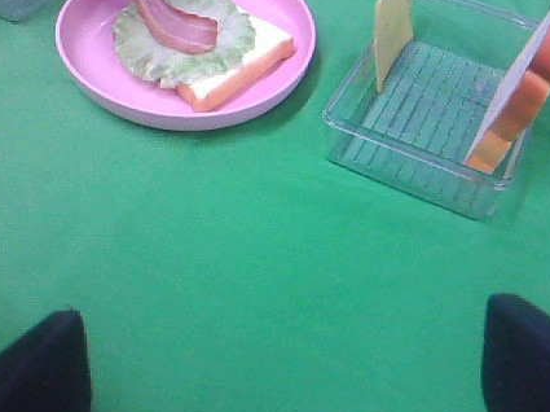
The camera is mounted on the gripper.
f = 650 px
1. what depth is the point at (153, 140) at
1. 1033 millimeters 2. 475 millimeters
2. 475 millimeters
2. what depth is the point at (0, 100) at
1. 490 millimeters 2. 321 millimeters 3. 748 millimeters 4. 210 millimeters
1. 490 millimeters
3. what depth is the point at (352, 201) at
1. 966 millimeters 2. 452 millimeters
2. 452 millimeters
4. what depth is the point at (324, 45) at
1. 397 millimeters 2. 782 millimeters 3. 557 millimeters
3. 557 millimeters
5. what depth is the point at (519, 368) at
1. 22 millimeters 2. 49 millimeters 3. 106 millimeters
3. 106 millimeters
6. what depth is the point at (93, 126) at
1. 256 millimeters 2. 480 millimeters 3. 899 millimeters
2. 480 millimeters
